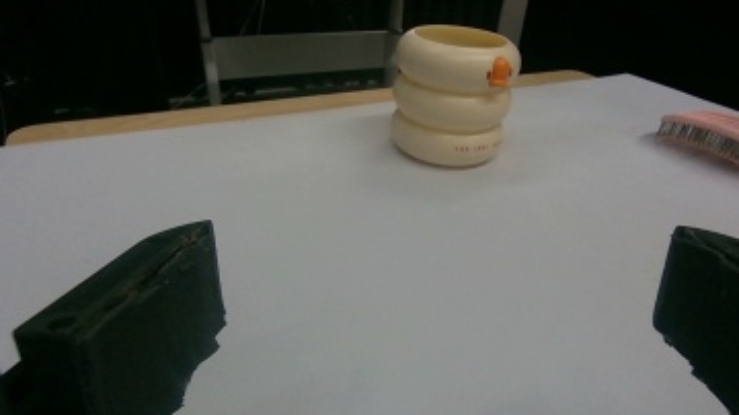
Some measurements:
(1) Tell me if the cup would slide into a 6.1 inches opening without touching the sides.
(A) Yes
(B) No
Solution: A
(2) Distance from camera: which is greater, the hairbrush or the cup?
(A) the cup
(B) the hairbrush
Solution: B
